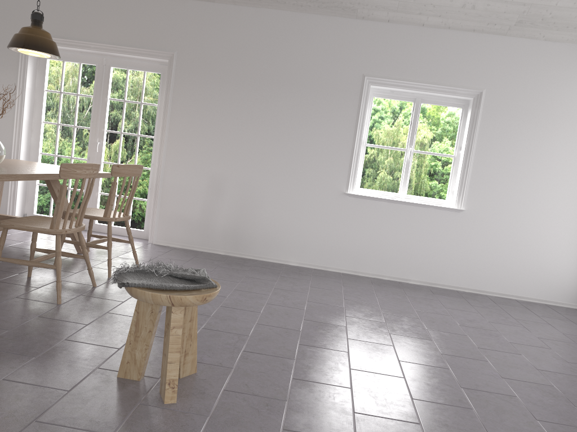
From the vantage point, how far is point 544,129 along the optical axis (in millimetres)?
5060

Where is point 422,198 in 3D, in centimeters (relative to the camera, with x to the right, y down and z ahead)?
(146, -19, 542)

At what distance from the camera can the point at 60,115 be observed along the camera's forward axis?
570cm

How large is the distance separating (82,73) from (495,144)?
15.0ft

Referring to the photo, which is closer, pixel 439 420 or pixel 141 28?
pixel 439 420

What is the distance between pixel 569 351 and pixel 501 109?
252 cm

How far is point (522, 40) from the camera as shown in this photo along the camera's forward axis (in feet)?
16.4

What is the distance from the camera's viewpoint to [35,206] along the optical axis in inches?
229

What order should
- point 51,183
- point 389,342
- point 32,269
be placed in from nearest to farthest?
point 389,342 < point 32,269 < point 51,183

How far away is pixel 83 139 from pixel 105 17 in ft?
4.47

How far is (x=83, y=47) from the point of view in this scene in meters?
5.43

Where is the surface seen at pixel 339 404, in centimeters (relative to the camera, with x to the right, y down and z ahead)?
(24, 88, 233)

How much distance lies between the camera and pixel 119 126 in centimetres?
566

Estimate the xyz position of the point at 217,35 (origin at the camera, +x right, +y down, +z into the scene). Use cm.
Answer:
(-75, -191, 526)

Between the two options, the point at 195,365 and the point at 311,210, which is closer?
the point at 195,365

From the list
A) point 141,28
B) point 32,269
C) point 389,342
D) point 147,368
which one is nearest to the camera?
point 147,368

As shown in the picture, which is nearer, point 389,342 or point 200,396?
point 200,396

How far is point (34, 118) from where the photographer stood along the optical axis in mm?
5736

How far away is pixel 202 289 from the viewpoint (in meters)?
2.24

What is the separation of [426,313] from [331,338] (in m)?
1.30

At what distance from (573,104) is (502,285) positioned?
6.45ft

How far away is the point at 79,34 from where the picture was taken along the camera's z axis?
212 inches

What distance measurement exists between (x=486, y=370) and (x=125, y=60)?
477 centimetres
